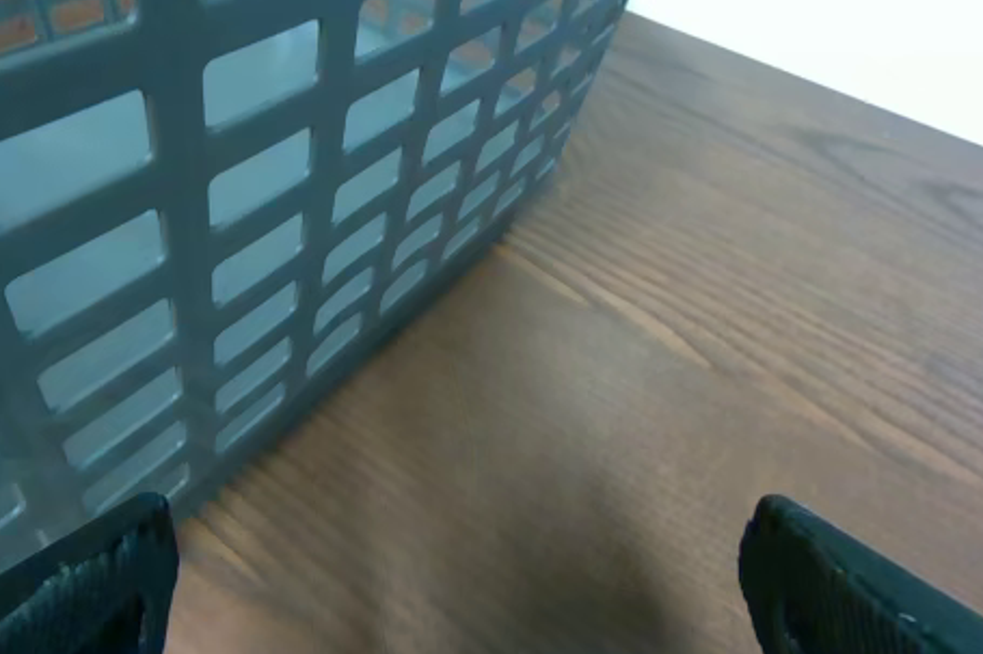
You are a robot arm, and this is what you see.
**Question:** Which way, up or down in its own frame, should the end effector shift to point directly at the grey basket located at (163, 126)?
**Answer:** Up

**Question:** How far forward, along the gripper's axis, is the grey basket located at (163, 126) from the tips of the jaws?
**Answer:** 3.6 cm

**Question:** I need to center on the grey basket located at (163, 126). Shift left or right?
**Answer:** Left

